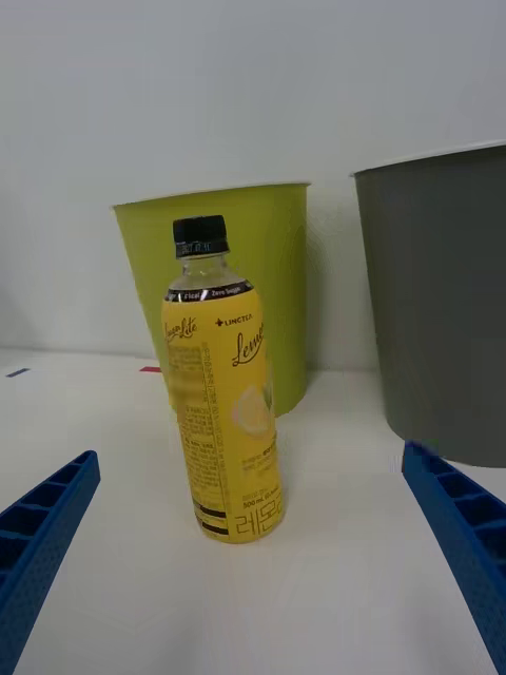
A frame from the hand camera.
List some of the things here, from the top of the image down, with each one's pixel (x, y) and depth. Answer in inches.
- green bin: [266, 224], 14.3 in
- dark gray bin: [433, 228], 10.9 in
- yellow plastic bottle: [220, 384], 9.2 in

